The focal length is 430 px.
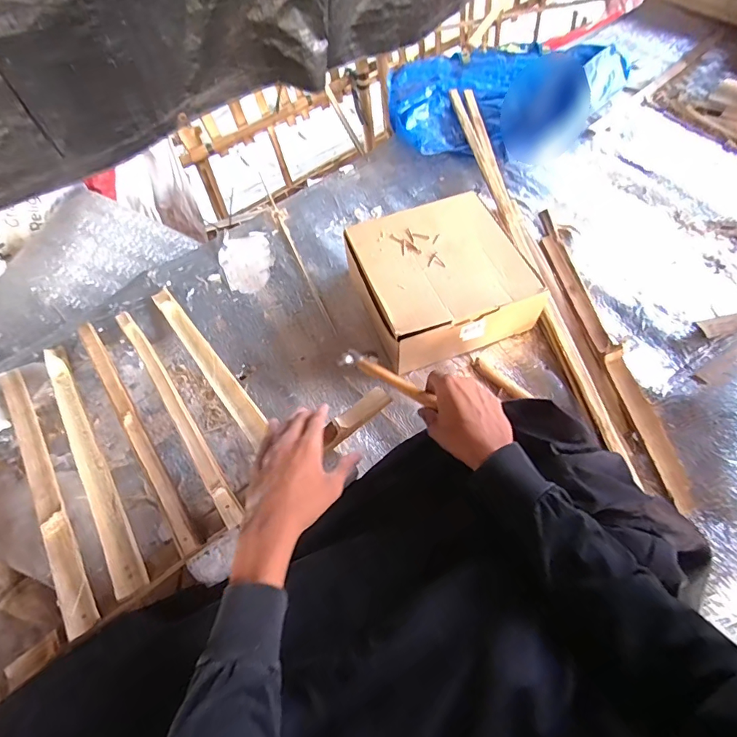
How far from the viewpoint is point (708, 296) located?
2.432ft

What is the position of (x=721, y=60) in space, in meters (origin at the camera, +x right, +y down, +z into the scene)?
(0.878, -0.766, 1.081)

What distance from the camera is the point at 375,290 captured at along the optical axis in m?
0.68

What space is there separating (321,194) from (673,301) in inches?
27.78

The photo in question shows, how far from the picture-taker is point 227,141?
54.75 inches

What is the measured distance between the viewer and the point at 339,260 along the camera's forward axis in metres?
0.85

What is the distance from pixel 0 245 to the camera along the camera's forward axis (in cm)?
109.0

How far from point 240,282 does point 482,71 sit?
804 millimetres

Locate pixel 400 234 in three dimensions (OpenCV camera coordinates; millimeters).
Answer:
(54, -227, 738)

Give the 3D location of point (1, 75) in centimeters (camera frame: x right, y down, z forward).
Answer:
(-68.9, -55.1, 81.7)

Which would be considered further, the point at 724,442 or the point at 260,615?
the point at 724,442

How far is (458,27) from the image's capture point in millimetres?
1578

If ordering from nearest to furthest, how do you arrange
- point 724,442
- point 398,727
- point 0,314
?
point 398,727 < point 724,442 < point 0,314

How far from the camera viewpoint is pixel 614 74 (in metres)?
0.86

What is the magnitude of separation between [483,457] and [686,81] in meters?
1.20

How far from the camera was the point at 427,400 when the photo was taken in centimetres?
57.2

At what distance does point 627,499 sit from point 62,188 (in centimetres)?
134.5

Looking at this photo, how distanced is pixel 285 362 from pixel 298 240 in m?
0.28

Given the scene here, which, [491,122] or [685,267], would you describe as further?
[491,122]

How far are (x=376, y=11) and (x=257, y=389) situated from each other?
114.8cm

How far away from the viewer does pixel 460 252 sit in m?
0.72

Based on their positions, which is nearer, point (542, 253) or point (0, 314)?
point (542, 253)

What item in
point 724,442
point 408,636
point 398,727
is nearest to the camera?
point 398,727
